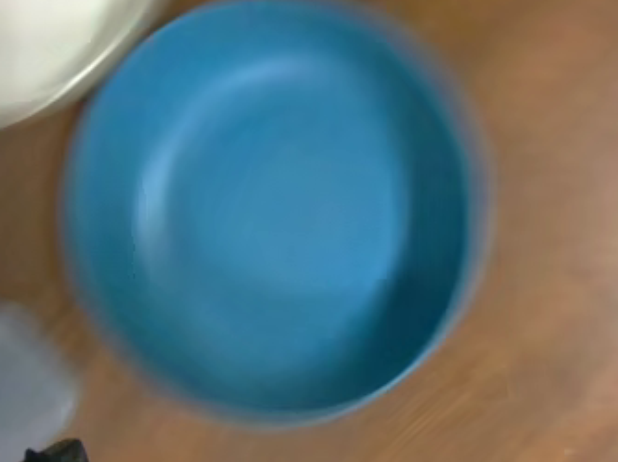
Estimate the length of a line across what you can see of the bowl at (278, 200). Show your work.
Real span ≈ 20.3 cm
Edge pixels: (129, 56), (428, 354)
Apparent span = √((428 − 129)² + (354 − 56)²) = 422 px
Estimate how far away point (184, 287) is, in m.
0.332
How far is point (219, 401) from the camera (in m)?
0.308
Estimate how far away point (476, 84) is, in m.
0.311
